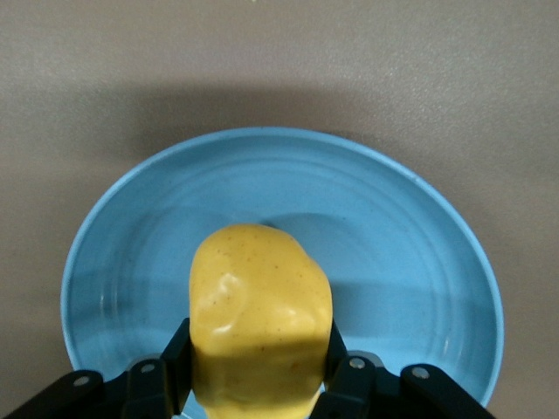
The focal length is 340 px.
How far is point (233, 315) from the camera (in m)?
0.110
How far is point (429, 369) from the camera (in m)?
0.106
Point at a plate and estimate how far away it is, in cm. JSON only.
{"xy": [406, 266], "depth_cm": 14.5}
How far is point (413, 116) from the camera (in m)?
0.135
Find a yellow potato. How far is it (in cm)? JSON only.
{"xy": [260, 296], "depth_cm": 11.0}
